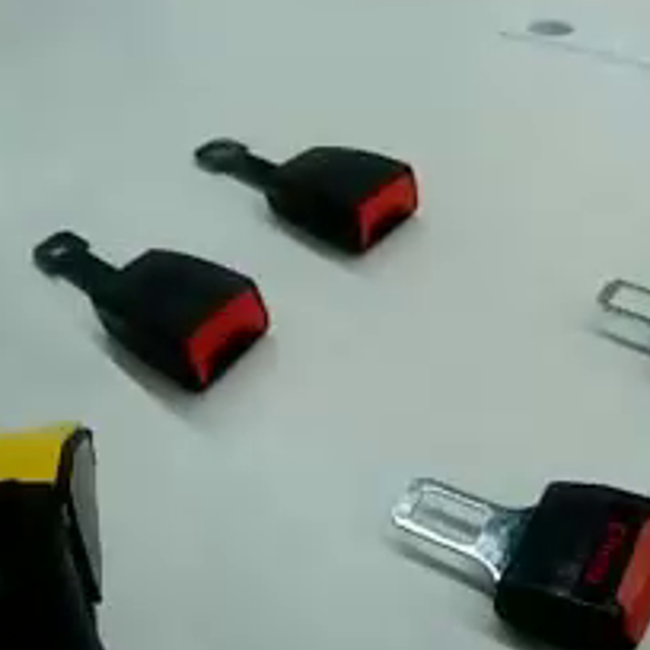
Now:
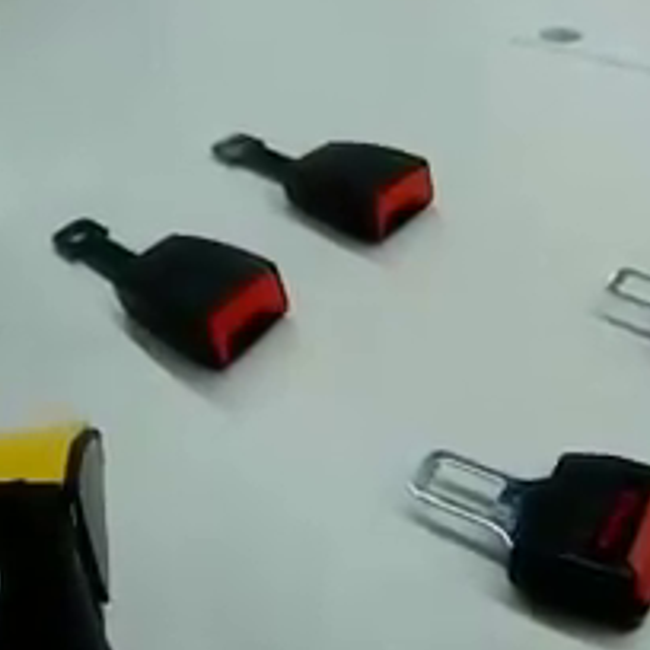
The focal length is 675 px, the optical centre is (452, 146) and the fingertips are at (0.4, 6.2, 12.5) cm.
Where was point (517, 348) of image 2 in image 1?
[504, 366]
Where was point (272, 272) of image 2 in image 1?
[251, 289]
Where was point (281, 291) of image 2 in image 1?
[261, 308]
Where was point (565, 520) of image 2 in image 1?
[553, 554]
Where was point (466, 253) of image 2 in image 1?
[452, 263]
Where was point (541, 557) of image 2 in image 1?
[528, 591]
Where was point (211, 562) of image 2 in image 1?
[196, 587]
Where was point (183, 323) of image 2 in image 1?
[161, 342]
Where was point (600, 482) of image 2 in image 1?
[588, 514]
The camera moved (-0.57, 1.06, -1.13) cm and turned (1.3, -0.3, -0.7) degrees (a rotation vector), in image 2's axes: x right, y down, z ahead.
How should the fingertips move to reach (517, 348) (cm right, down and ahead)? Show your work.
In image 1: (504, 366)
Lens distortion: small
Without the rotation = (504, 366) rotated by (-1.3, 0.3, 0.7) degrees = (505, 384)
Shift in y = 384 - 348 = 36 px
Pixels from centre = 384 - 146 = 238 px
Depth = (focal length * move down - pixels from centre * move ahead) / shift = (675 * 1.06 - 238 * (-1.13)) / 36 = (715.5 - (-268.94)) / 36 = 984.44 / 36 = 27.3 cm
Right of the camera: about 2.8 cm
Down from the camera: about 8.5 cm
Offset = (right, down, depth) - fingertips = (2.8, 8.5, 27.3) - (0.4, 6.2, 12.5) = (2.4, 2.3, 14.8) cm
If I closed now, would that point be between the fingertips? no
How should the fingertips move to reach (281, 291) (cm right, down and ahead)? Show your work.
In image 1: (261, 308)
Lens distortion: small
Without the rotation = (261, 308) rotated by (-1.3, 0.3, 0.7) degrees = (262, 322)
Shift in y = 322 - 291 = 31 px
Pixels from centre = 322 - 146 = 176 px
Depth = (focal length * move down - pixels from centre * move ahead) / shift = (675 * 1.06 - 176 * (-1.13)) / 31 = (715.5 - (-198.88)) / 31 = 914.38 / 31 = 29.5 cm
Right of the camera: about -7.7 cm
Down from the camera: about 6.6 cm
Offset = (right, down, depth) - fingertips = (-7.7, 6.6, 29.5) - (0.4, 6.2, 12.5) = (-8.1, 0.4, 17.0) cm
If I closed now, would that point be between the fingertips? no
